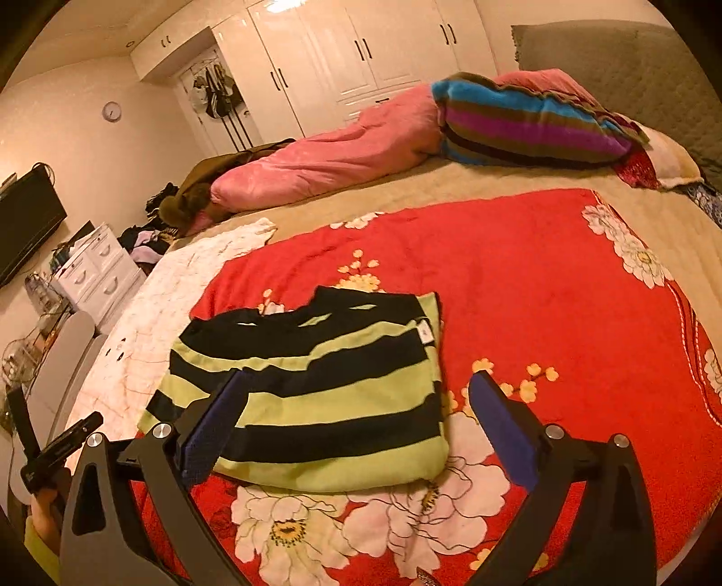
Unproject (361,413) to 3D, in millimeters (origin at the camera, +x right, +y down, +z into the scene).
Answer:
(3, 108, 240)

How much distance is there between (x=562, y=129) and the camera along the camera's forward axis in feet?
1.41

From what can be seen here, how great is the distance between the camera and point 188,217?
101.2 centimetres

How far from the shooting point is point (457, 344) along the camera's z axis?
0.976ft

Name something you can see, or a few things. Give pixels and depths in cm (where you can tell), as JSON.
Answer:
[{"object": "rolled pink duvet", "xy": [334, 162], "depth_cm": 74.7}, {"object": "small white label", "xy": [425, 332], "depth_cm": 28.0}, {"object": "grey headboard", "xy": [632, 62]}, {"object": "bright striped blanket", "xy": [518, 126], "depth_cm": 47.5}]

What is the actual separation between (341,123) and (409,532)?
8.983ft

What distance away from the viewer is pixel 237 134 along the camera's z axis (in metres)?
2.67

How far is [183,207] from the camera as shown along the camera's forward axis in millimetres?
960

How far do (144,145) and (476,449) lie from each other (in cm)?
320.4

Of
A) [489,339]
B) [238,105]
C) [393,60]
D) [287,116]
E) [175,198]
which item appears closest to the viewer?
[489,339]

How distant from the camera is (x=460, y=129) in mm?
576

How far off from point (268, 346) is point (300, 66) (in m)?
2.60

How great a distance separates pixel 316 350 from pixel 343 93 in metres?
2.54

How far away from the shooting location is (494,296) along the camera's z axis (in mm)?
324

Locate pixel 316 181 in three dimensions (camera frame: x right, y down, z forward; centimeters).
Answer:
(-12.7, -34.6, 77.8)

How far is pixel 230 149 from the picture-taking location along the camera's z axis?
2802 mm

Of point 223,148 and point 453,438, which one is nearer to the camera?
point 453,438

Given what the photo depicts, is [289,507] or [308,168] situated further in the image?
[308,168]
